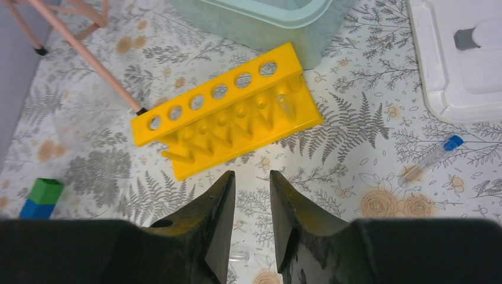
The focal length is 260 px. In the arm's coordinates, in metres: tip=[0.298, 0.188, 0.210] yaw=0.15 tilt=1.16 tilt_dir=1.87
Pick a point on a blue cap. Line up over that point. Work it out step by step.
Blue cap: pixel (454, 142)
Spot straight below the gripper: (303, 196)
Gap right in the image ≈ 0.174 m
Gap up in the image ≈ 0.056 m
Image right, in the arm's axes = (cos(yaw), sin(yaw)) = (cos(0.15), sin(0.15)) = (0.989, 0.149)
Image up, in the arm's axes = (-sin(yaw), cos(yaw)) = (-0.149, 0.989)
Move = gap right * image right + gap up * image up = 0.174 * (0.989, 0.149) + 0.056 * (-0.149, 0.989) = (0.164, 0.081) m
Target = tip + move = (0.298, 0.188) + (0.164, 0.081) = (0.462, 0.269) m
Length of the move = sqrt(0.164^2 + 0.081^2) = 0.183 m
Lined up before the move (within 0.02 m)? 0.183 >= 0.02, so no
